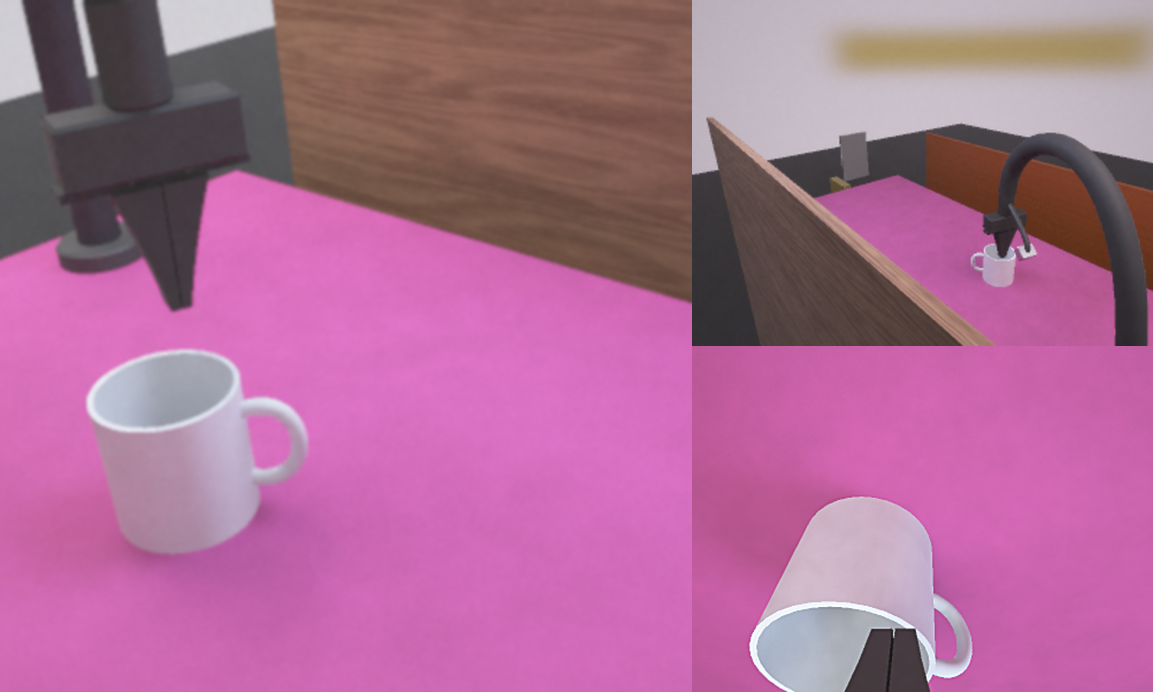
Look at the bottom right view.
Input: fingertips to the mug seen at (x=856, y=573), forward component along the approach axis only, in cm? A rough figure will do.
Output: 4 centimetres.
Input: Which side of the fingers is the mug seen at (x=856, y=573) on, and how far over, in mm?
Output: Left 21 millimetres.
